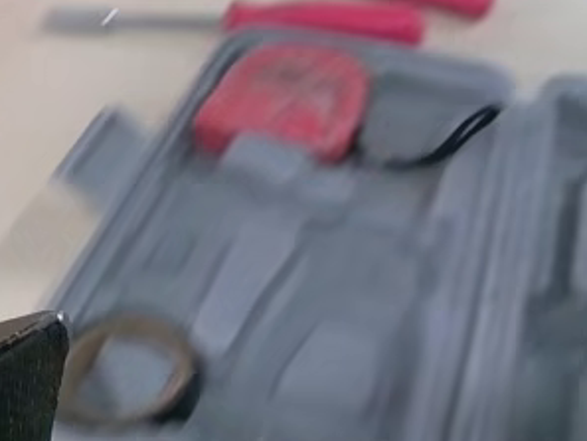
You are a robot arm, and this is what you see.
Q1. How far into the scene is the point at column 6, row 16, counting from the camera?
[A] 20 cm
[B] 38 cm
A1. B

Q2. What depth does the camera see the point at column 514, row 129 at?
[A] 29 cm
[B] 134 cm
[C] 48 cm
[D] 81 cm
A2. A

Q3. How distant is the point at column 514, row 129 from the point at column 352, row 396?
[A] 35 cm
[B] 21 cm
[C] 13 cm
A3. C

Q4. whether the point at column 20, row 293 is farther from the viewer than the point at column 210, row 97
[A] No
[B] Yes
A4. A

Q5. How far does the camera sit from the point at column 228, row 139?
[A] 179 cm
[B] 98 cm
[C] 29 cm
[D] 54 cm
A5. C

